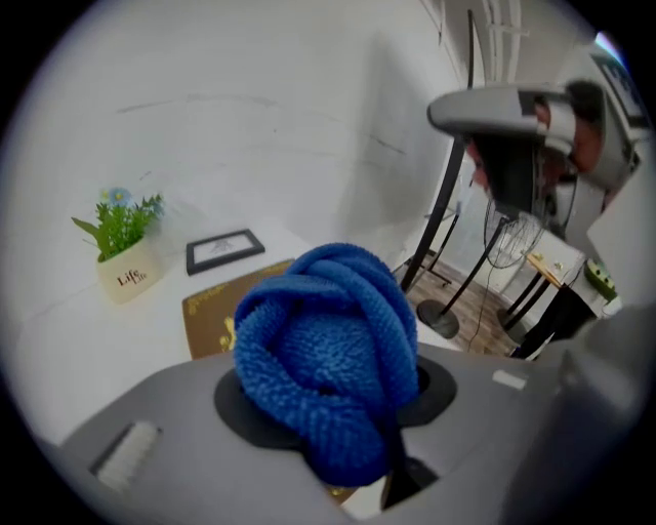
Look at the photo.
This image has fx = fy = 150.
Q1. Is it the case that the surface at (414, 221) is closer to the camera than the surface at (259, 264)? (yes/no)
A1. no

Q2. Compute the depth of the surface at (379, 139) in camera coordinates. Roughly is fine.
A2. Its depth is about 20 inches.

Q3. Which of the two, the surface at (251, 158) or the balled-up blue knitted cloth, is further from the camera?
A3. The surface at (251, 158) sits farther back.

